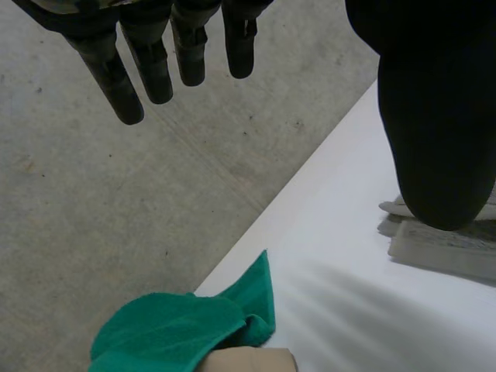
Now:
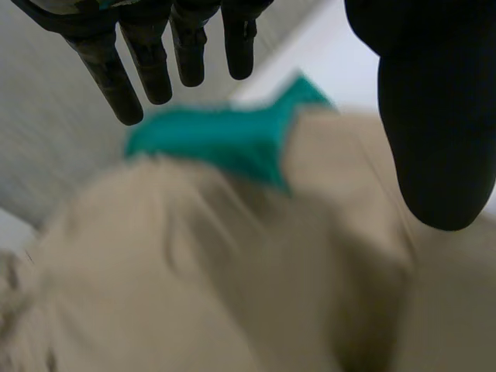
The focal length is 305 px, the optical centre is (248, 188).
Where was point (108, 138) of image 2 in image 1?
[106, 311]
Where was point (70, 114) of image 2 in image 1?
[74, 294]
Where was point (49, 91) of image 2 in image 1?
[58, 277]
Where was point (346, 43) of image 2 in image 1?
[304, 231]
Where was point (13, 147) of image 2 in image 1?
[22, 330]
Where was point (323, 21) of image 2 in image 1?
[299, 190]
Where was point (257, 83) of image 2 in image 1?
[242, 251]
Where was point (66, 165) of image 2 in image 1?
[66, 341]
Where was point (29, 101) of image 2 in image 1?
[41, 287]
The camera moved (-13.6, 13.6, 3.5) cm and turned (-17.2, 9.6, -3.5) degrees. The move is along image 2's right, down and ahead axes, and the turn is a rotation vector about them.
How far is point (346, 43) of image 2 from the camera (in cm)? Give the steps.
In image 1: (304, 231)
Lens distortion: small
With the camera's turn undone = (304, 231) rotated by (17.2, -9.6, 3.5) degrees = (252, 140)
Parallax in y = 140 − 43 = 97 px
Pixels from centre = 140 − 188 = -48 px
Depth = (focal length × move down − pixels from centre × move ahead) / parallax = (305 × 13.6 − (-48) × 3.5) / 97 = (4148 − (-168)) / 97 = 4316 / 97 = 44.5 cm
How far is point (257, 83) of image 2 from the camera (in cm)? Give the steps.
In image 1: (242, 251)
Lens distortion: small
With the camera's turn undone = (242, 251) rotated by (17.2, -9.6, 3.5) degrees = (189, 157)
Parallax in y = 157 − 83 = 74 px
Pixels from centre = 157 − 188 = -31 px
Depth = (focal length × move down − pixels from centre × move ahead) / parallax = (305 × 13.6 − (-31) × 3.5) / 74 = (4148 − (-108.5)) / 74 = 4256.5 / 74 = 57.5 cm
